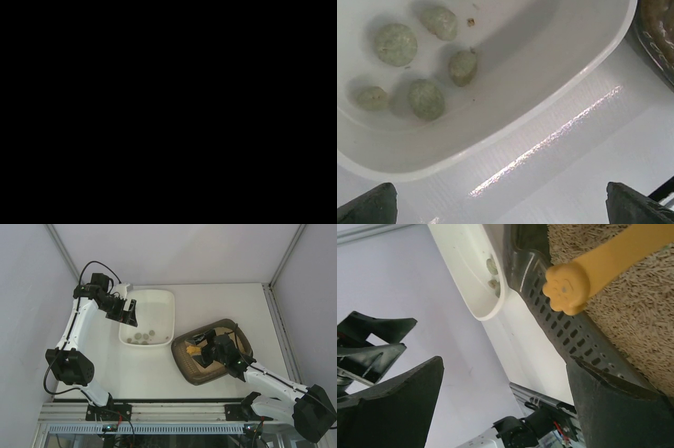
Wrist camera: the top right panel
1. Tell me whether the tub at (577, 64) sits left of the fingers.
No
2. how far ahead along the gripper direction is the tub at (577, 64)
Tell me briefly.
16.1 cm.
